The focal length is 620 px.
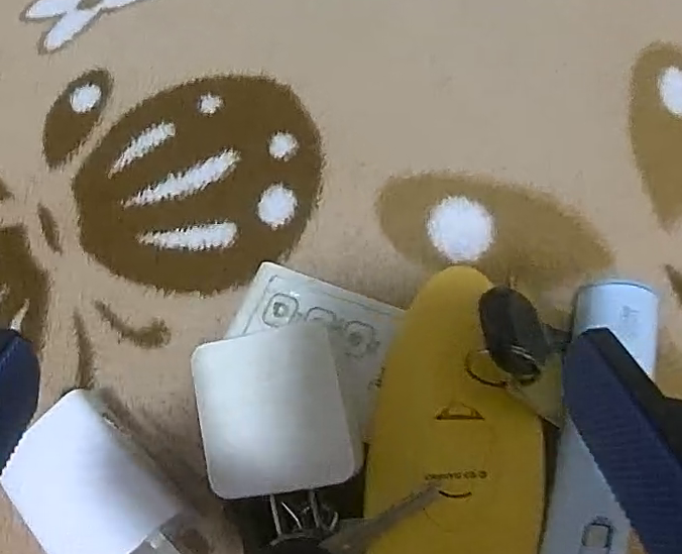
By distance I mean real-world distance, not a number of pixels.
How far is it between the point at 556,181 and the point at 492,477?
12.4 centimetres

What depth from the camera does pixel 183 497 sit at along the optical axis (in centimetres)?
21.4

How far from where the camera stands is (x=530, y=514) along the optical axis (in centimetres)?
17.8

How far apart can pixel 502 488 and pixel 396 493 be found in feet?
0.106

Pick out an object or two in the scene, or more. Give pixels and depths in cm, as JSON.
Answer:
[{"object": "white charger", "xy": [92, 503], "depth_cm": 19.3}]

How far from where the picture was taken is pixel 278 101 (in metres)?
0.282

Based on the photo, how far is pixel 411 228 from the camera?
9.64 inches

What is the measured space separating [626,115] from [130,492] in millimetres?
248

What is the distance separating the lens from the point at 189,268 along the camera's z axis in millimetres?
254

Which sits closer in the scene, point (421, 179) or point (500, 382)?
point (500, 382)

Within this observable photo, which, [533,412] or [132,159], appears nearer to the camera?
[533,412]

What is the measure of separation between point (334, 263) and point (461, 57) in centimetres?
12.0

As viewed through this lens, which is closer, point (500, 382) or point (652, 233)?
point (500, 382)

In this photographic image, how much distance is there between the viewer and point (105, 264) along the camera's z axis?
0.260 m

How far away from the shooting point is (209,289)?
249 millimetres

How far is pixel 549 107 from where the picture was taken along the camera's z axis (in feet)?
0.847

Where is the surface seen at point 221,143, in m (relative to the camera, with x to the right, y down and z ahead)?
(-0.054, -0.060, 0.275)

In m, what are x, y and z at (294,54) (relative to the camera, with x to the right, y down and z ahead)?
(-0.023, -0.110, 0.295)
